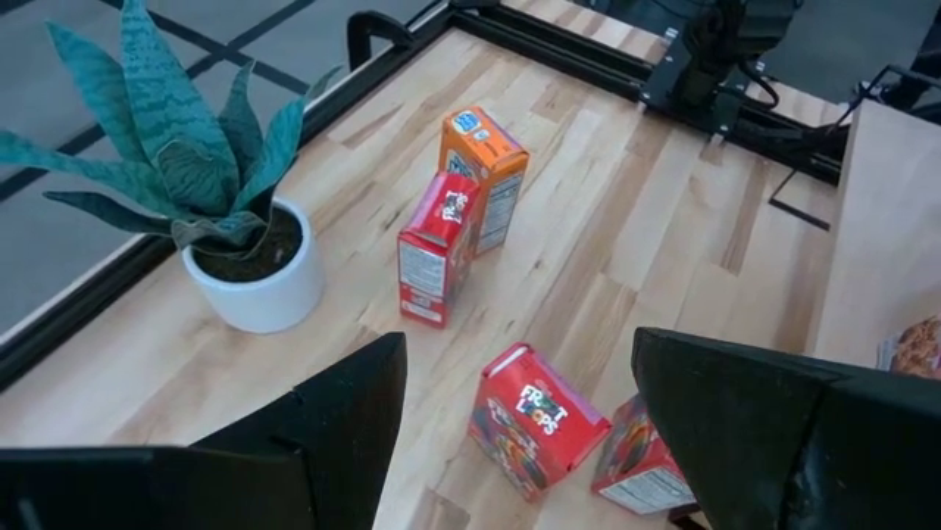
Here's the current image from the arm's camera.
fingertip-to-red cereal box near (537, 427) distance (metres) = 0.18
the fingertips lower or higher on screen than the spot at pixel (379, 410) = higher
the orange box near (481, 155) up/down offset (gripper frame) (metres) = up 0.01
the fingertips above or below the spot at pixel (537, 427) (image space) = above
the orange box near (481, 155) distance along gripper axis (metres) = 0.31
